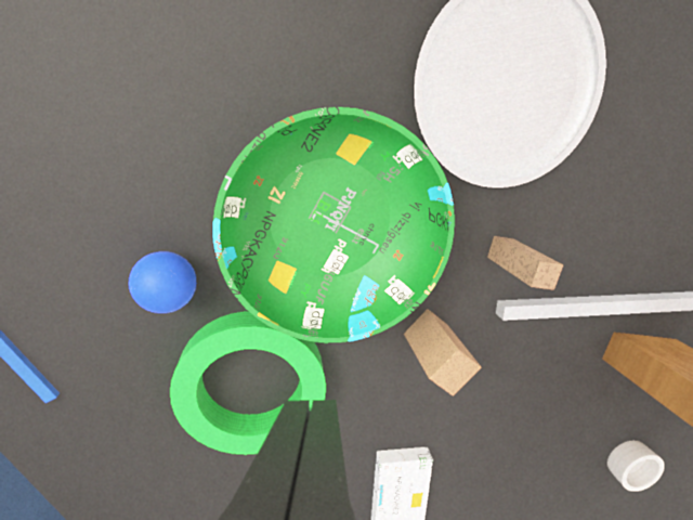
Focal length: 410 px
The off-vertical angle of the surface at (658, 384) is 0°.
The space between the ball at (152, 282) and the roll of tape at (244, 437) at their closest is 27 millimeters.
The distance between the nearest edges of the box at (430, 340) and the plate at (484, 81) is 102 millimeters.
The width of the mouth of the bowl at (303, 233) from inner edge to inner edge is 140 millimeters.
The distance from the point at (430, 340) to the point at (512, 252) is 85 millimeters.
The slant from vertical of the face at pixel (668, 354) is 0°.
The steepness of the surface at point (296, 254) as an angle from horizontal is 0°.
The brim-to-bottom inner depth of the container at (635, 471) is 15 millimeters.
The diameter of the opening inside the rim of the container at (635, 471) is 35 millimeters.
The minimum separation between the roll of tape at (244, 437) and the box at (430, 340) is 69 millimeters.
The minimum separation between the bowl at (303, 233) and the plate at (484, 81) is 18 millimeters.
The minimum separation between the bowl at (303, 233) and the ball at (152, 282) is 26 millimeters.
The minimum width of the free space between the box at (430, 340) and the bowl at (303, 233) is 34 millimeters.
